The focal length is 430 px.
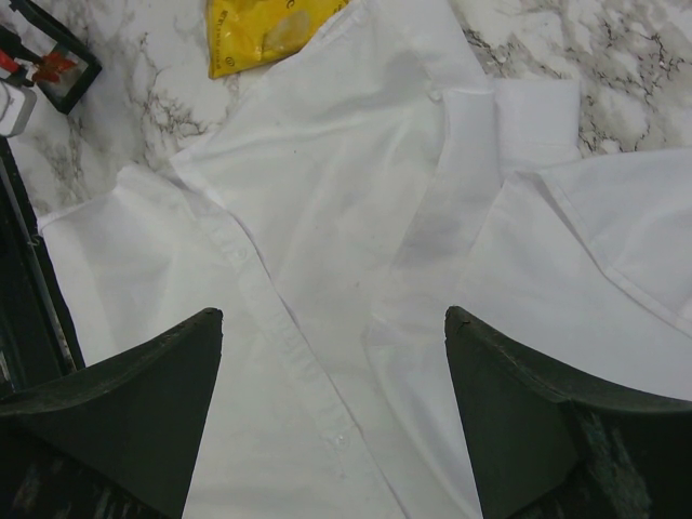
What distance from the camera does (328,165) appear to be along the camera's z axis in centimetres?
36.0

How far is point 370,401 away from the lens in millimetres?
323

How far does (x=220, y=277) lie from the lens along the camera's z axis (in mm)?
375

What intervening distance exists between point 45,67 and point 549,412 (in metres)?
0.596

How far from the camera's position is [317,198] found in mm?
359

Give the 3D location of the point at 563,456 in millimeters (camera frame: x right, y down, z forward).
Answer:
(34, 31, 66)

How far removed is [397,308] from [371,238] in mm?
63

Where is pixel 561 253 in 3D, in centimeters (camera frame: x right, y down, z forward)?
(14.8, -0.6, 29.4)

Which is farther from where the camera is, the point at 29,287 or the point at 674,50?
the point at 29,287

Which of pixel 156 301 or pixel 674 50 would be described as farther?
pixel 156 301

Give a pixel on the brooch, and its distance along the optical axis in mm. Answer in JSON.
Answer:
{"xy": [52, 67], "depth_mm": 473}

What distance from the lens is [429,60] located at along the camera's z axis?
1.004 feet

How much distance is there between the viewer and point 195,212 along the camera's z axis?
38.3cm

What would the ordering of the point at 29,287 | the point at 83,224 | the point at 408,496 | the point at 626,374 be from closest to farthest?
1. the point at 626,374
2. the point at 408,496
3. the point at 83,224
4. the point at 29,287

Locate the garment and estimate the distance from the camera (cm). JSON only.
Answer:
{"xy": [324, 194], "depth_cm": 35.7}

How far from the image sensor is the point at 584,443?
0.060 meters

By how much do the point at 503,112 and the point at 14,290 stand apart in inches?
21.02

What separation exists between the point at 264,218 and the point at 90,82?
286 mm

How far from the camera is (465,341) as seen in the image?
12.1cm
